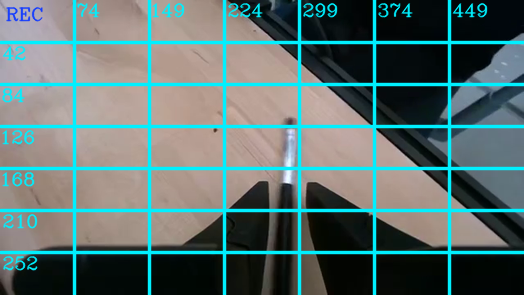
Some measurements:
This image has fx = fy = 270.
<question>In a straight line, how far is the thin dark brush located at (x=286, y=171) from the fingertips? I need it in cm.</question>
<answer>1.4 centimeters</answer>
